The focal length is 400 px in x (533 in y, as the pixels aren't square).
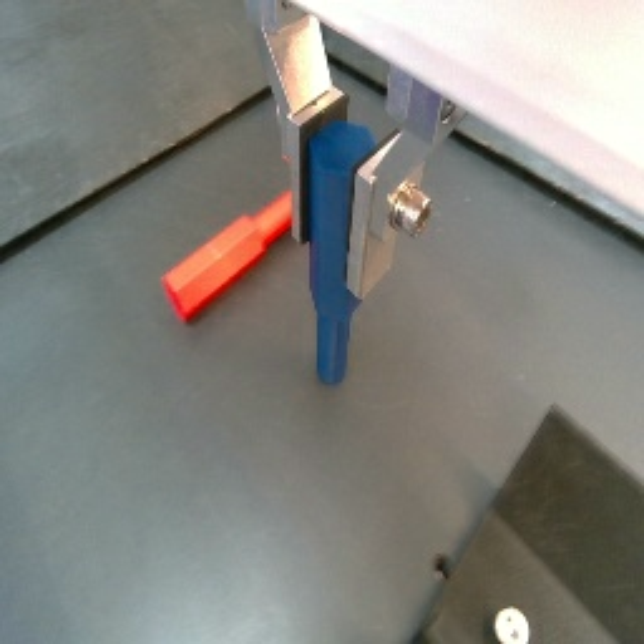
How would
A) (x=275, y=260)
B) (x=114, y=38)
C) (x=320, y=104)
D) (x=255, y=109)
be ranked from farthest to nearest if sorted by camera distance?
1. (x=255, y=109)
2. (x=114, y=38)
3. (x=275, y=260)
4. (x=320, y=104)

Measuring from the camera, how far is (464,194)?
26.9cm

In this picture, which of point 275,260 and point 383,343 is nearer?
point 383,343

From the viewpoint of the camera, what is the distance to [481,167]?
0.284m

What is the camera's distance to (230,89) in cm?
31.6

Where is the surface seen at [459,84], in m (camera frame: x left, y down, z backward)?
(-0.026, -0.032, -0.070)

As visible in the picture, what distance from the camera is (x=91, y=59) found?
264 millimetres

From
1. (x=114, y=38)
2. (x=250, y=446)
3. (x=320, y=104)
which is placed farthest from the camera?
(x=114, y=38)

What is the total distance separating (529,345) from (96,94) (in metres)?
0.298

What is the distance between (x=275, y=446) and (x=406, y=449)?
0.199 ft

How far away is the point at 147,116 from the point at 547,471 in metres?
0.294

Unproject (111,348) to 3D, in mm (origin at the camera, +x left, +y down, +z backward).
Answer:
(109, 10, -211)

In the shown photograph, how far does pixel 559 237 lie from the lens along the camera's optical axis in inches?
9.74

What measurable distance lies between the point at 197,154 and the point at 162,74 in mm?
49

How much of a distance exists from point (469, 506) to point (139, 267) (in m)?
0.206

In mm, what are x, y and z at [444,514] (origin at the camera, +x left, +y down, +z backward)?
(-55, 61, -167)

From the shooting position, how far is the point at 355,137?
138 mm

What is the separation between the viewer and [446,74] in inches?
2.80

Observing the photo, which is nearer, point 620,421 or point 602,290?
point 620,421

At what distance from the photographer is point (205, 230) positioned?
25.7cm

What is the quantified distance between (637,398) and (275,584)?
0.185 metres

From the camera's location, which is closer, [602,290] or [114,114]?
[602,290]

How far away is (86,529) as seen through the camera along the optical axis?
166 mm
